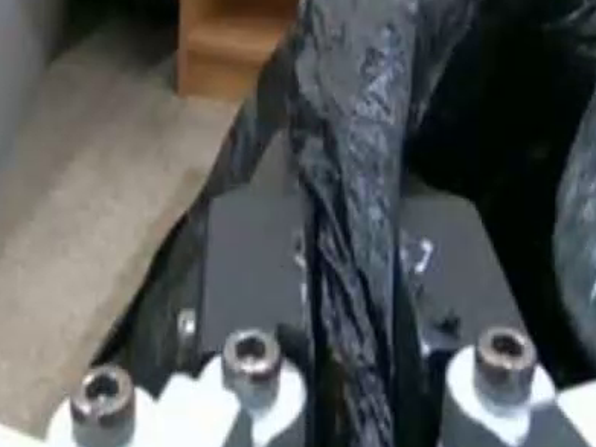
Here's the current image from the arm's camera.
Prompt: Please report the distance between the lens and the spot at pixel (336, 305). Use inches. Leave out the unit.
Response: 4.3

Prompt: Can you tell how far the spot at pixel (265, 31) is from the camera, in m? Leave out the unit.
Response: 1.157

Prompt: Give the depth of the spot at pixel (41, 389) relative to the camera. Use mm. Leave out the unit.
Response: 599

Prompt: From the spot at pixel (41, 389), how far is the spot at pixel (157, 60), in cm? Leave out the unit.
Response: 69.9

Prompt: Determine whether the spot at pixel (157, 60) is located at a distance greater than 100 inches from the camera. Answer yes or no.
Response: no

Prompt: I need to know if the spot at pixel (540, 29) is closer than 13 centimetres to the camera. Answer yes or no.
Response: no

